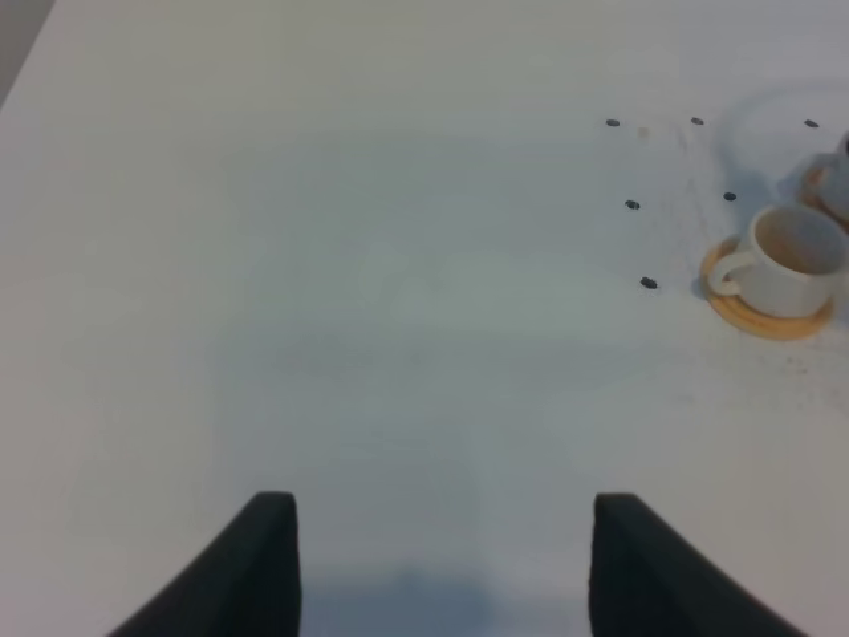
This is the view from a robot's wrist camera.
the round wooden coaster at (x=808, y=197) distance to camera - 45.9 cm
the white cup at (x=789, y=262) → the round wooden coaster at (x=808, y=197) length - 7.1 cm
